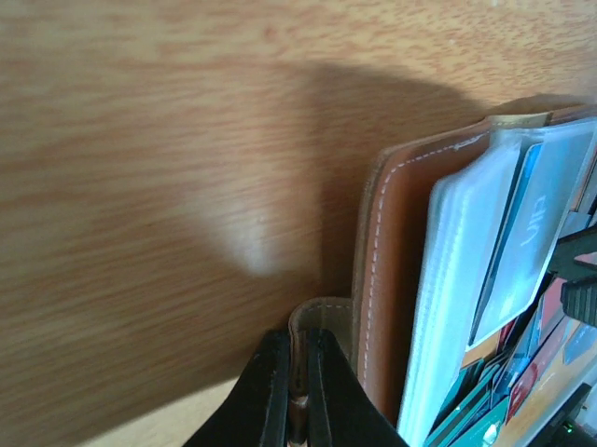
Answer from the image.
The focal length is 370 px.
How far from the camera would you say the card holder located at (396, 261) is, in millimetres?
89 mm
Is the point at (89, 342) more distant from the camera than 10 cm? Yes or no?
No
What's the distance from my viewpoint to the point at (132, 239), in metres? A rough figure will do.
0.06 m
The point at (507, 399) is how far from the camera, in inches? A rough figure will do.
9 in
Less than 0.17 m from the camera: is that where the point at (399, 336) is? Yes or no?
Yes
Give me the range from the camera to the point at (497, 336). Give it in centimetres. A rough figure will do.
20 cm
